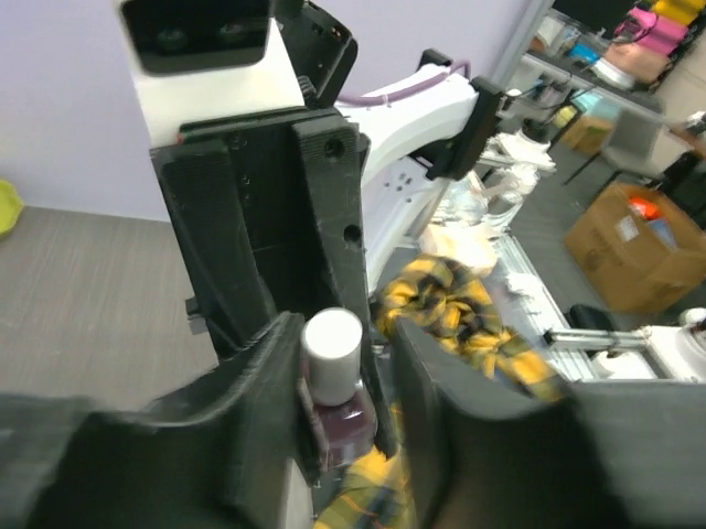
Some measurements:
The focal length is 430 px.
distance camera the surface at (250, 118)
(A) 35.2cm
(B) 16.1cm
B
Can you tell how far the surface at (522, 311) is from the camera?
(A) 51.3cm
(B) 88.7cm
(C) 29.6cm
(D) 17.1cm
B
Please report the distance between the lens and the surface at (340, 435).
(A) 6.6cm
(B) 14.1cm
B
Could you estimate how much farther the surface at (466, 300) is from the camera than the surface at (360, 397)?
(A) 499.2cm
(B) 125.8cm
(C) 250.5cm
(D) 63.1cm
D
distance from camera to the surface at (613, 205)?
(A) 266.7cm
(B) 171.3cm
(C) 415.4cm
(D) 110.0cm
A
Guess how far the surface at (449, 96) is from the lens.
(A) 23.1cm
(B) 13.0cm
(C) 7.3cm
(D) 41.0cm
D
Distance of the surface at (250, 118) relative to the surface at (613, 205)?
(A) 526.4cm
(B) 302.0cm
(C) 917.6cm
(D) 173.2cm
B
